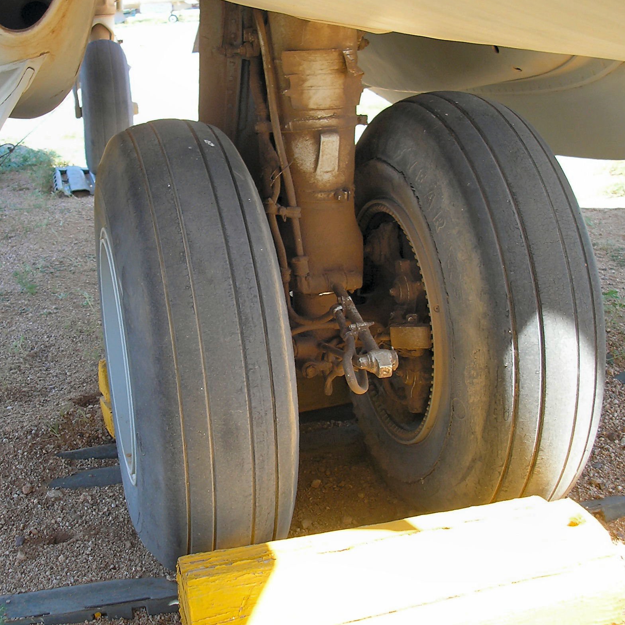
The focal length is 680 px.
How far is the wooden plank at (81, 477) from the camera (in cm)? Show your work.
Opposite edges: (48, 485), (121, 474)
Physical size ≈ 22.4 cm
Size in the image = sqrt((121 - 48)^2 + (485 - 474)^2) = 74 px
Depth = focal length * physical size / size in the image = 680 * 22.4 / 74 = 205.8 cm
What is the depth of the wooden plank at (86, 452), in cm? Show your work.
Opposite edges: (56, 454), (117, 451)
Physical size ≈ 19.6 cm
Size in the image = sqrt((117 - 56)^2 + (454 - 451)^2) = 61 px
Depth = focal length * physical size / size in the image = 680 * 19.6 / 61 = 218.5 cm
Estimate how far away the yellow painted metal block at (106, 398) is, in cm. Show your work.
Opposite edges: (101, 359), (110, 435)
Physical size ≈ 23.3 cm
Size in the image = sqrt((110 - 101)^2 + (435 - 359)^2) = 77 px
Depth = focal length * physical size / size in the image = 680 * 23.3 / 77 = 205.8 cm
